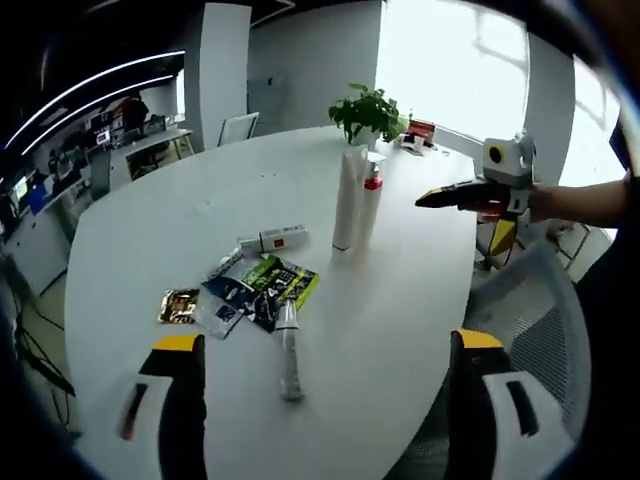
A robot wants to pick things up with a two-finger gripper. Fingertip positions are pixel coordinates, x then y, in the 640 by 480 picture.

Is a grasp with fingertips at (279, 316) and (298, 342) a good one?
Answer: No

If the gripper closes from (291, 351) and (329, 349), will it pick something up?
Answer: No

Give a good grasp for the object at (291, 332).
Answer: [[270, 350], [305, 350]]

